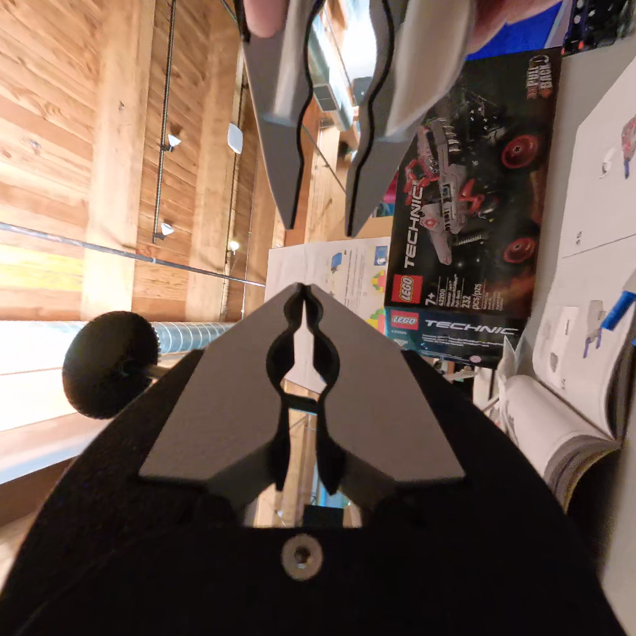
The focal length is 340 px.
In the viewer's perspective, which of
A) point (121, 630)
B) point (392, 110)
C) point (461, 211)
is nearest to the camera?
point (121, 630)

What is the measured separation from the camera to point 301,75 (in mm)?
115

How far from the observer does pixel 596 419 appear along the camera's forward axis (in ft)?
0.57

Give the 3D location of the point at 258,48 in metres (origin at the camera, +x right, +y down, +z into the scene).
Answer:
(-0.020, -0.089, 0.113)

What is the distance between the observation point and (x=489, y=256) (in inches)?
13.80

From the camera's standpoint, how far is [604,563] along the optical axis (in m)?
0.16

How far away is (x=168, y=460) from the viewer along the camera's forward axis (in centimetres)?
6.6

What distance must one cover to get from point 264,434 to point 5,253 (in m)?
2.92

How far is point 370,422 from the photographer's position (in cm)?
7.6

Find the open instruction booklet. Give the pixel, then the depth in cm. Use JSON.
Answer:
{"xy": [601, 224], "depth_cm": 20.6}

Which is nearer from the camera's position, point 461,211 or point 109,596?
point 109,596

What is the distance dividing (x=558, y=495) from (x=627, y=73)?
23.1 centimetres

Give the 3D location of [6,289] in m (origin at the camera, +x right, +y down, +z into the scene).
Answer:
(-2.053, -0.184, 2.150)

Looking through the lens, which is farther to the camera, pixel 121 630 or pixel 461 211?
pixel 461 211

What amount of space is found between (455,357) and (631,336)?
0.26m

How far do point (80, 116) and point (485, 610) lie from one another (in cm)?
344.5

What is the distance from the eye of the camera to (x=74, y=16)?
240.4cm

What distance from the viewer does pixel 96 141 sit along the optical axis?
2.62 metres
